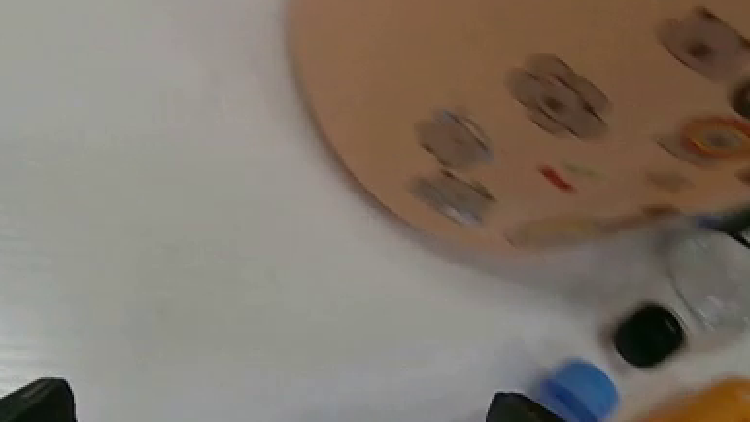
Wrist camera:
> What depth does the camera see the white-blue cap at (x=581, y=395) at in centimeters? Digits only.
34.1
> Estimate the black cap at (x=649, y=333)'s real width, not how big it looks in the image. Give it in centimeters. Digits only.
3.0
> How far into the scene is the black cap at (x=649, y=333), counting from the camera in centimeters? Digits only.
36.2
